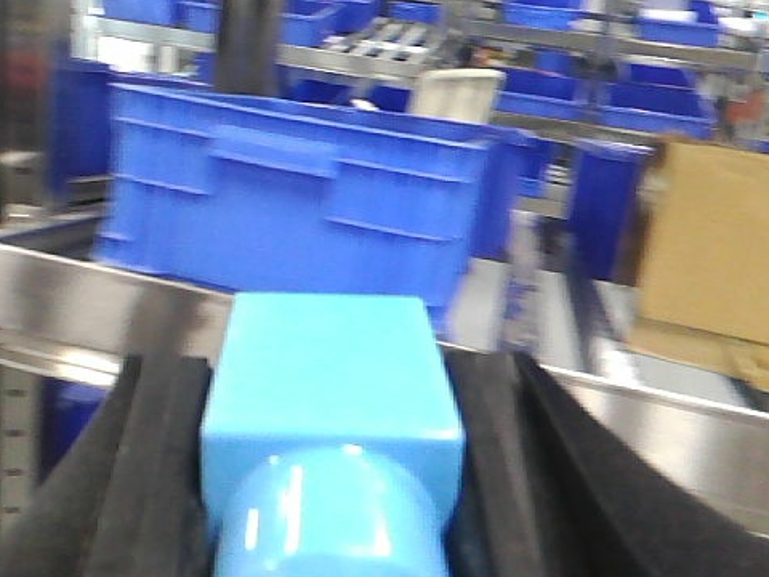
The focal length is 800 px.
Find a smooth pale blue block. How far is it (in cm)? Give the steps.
Location: (318, 371)
Edge pixels: (205, 411), (457, 411)
Size in the image = 457 - 205 = 252 px
Actual size ~ 3.0 cm
Depth = focal length * actual size / size in the image = 800 * 3.0 / 252 = 9.5 cm
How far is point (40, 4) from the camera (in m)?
0.77
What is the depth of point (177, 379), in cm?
10.6
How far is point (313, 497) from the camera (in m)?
0.09
